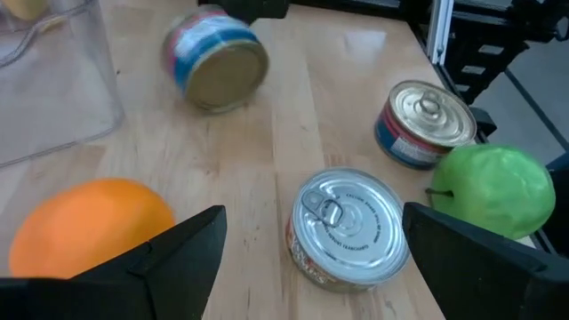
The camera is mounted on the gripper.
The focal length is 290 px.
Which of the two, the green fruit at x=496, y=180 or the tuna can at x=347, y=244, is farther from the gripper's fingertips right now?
green fruit

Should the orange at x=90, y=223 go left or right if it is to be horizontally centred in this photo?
right

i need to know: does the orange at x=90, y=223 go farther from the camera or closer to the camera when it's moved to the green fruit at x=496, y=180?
farther

